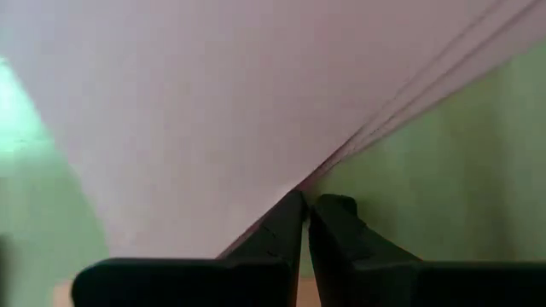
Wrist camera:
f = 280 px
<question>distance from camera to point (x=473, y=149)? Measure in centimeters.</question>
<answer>9.9 centimetres</answer>
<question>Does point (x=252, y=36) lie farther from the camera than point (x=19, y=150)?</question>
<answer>no</answer>
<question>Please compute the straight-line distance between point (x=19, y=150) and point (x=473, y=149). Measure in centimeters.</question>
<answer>21.3 centimetres</answer>
